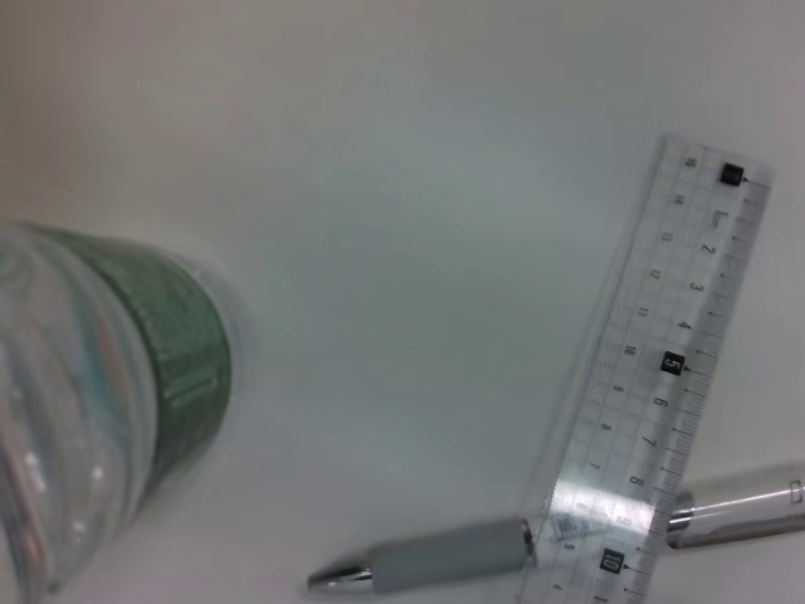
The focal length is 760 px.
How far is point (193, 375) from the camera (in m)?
0.136
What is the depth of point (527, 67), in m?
0.195
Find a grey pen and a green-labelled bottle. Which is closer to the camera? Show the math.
Grey pen: at (440, 559), depth ≈ 18.9 cm
Green-labelled bottle: at (115, 417), depth ≈ 10.5 cm
Comparison: 10.5 < 18.9
Closer to the camera: green-labelled bottle
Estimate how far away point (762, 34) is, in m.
0.194
